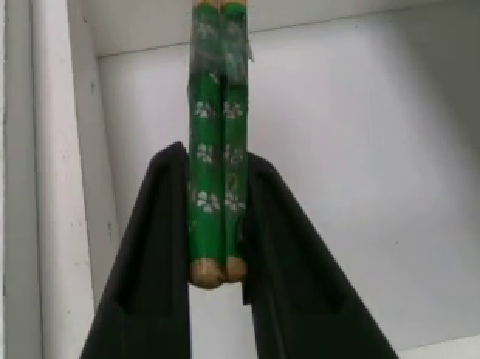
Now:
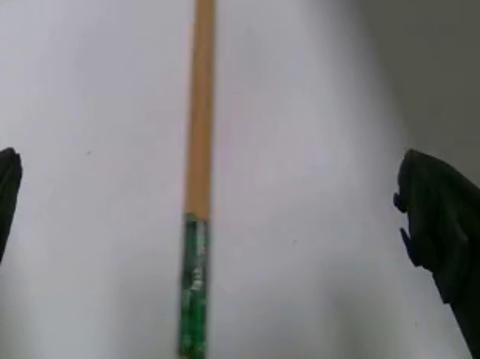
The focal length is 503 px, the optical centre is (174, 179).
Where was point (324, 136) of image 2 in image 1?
[419, 166]
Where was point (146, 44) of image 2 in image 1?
[273, 97]
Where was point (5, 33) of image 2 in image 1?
[166, 86]
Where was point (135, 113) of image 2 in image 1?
[264, 143]
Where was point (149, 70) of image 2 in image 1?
[275, 114]
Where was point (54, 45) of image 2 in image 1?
hidden
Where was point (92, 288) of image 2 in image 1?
hidden
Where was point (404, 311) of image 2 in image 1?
out of view
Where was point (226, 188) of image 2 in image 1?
[339, 199]
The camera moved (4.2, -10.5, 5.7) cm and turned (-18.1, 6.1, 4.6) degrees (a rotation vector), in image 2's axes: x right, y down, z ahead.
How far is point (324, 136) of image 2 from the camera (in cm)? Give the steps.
Same point in image 1: (419, 166)
Lens distortion: small
Corrected for the turn = (419, 166) rotated by (18.1, -6.1, -4.6) degrees = (361, -14)
Disparity in y = -14 - 136 = -150 px
Pixels from centre = -14 - 179 = -193 px
Depth = (focal length * move down - pixels from centre * move ahead) / disparity = (503 * (-10.5) - (-193) * 5.7) / (-150) = (-5281.5 - (-1100.1)) / (-150) = -4181.4 / (-150) = 27.9 cm
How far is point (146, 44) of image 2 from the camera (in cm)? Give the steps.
Same point in image 1: (273, 97)
Lens distortion: small
Corrected for the turn = (273, 97) rotated by (18.1, -6.1, -4.6) degrees = (212, -85)
Disparity in y = -85 - 44 = -129 px
Pixels from centre = -85 - 179 = -264 px
Depth = (focal length * move down - pixels from centre * move ahead) / disparity = (503 * (-10.5) - (-264) * 5.7) / (-129) = (-5281.5 - (-1504.8)) / (-129) = -3776.7 / (-129) = 29.3 cm
